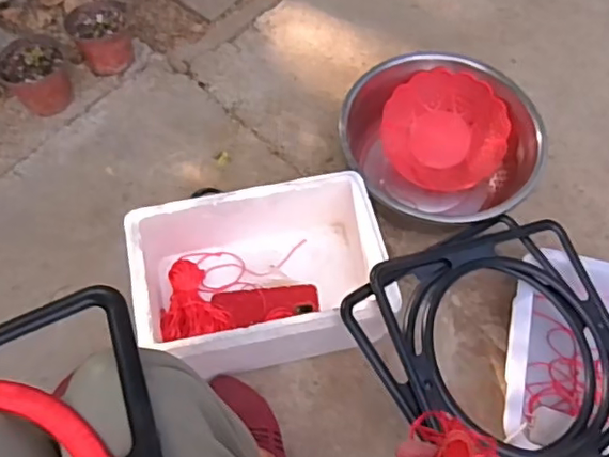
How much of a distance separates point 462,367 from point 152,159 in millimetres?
611

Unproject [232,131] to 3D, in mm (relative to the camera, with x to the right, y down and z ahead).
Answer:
(-128, -172, 1085)

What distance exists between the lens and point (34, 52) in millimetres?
1079

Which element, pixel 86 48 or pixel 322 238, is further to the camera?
pixel 86 48

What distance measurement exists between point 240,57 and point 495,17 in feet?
1.742

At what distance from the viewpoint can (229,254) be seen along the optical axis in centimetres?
95.7

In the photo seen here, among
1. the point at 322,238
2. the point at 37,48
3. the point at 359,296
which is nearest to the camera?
the point at 359,296

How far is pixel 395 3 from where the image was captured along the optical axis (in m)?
1.251

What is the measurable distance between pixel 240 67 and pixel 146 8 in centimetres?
28.7

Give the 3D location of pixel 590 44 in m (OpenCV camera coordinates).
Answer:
(0.581, -0.374, 1.240)

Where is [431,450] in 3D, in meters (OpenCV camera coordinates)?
(0.072, 0.126, 0.346)

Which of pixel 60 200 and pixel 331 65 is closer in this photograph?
pixel 60 200

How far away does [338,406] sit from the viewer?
873 mm

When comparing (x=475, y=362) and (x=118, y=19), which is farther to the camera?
(x=118, y=19)

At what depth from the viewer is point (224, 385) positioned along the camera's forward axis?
2.788 feet

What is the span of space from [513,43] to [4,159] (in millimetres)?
988

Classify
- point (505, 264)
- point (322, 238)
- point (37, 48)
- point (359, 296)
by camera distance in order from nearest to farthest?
point (359, 296) < point (505, 264) < point (322, 238) < point (37, 48)

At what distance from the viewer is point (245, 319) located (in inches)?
35.08

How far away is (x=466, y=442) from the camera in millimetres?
345

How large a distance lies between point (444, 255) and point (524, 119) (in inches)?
11.69

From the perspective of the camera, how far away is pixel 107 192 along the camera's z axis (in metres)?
1.020

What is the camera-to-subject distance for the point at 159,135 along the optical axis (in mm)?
1068

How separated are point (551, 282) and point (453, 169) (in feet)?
0.891
